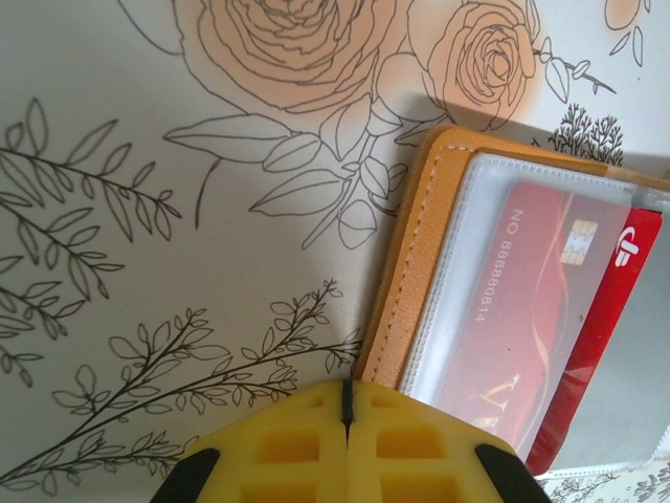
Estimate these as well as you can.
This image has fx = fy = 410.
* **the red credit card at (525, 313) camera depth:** 4.0 inches
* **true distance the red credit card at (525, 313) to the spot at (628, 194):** 1.5 inches
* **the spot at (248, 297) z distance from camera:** 3.0 inches
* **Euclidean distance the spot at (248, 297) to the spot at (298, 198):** 0.8 inches
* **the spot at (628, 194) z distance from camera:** 3.9 inches
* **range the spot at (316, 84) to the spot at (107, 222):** 1.6 inches
